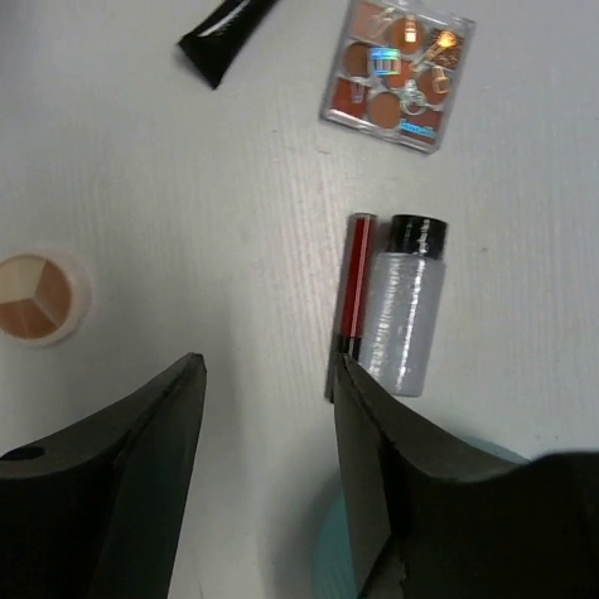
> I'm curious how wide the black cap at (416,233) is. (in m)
0.019 m
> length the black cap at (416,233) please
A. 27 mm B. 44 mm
A. 27 mm
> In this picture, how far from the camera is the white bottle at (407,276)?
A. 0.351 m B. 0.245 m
B. 0.245 m
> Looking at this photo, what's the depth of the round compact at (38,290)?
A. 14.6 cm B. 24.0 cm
B. 24.0 cm
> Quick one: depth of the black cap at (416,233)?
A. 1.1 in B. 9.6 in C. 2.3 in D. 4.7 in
B. 9.6 in
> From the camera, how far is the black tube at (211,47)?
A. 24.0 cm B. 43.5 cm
A. 24.0 cm
